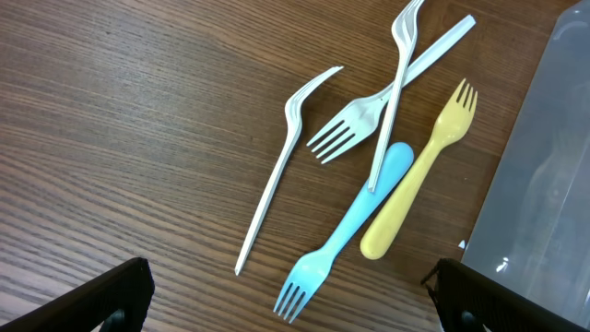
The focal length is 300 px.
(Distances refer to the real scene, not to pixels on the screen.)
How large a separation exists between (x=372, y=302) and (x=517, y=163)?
0.164 metres

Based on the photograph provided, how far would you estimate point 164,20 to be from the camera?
0.698 feet

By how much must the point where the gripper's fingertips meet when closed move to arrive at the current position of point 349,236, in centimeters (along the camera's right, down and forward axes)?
(4.2, 1.9, 12.9)

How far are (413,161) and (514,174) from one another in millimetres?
90

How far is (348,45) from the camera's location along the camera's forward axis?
0.228 m

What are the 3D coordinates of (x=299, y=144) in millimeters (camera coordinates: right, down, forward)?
(3, -17, 225)

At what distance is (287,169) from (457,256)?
0.156 m

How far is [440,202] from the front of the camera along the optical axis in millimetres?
238

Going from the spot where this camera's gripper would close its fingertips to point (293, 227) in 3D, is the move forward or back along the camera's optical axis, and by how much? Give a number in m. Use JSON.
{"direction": "forward", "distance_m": 0.131}

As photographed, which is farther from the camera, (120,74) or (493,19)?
(493,19)

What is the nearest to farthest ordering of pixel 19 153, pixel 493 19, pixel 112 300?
pixel 112 300, pixel 19 153, pixel 493 19

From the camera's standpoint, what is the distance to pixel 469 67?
0.783 ft

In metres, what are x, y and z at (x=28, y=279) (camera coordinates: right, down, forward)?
(-0.187, 0.079, 0.207)

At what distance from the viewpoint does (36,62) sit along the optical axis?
0.671 feet

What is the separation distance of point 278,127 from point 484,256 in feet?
0.649

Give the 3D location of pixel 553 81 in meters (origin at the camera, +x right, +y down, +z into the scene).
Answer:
(0.215, -0.071, 0.246)

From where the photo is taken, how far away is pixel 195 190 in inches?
8.58

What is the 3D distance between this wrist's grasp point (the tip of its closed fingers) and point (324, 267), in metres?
0.135

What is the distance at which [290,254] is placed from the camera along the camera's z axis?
22.6cm

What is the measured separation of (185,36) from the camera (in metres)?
0.215

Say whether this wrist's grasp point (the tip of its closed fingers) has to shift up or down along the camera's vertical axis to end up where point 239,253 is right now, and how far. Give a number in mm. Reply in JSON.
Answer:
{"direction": "down", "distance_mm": 30}

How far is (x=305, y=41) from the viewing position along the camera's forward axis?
0.224 m

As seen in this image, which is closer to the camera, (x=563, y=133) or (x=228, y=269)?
(x=228, y=269)

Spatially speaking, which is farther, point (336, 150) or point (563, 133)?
point (563, 133)

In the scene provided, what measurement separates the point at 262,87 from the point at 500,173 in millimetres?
204

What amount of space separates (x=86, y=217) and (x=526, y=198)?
0.343 metres

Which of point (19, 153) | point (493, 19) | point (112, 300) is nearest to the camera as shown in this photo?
point (112, 300)
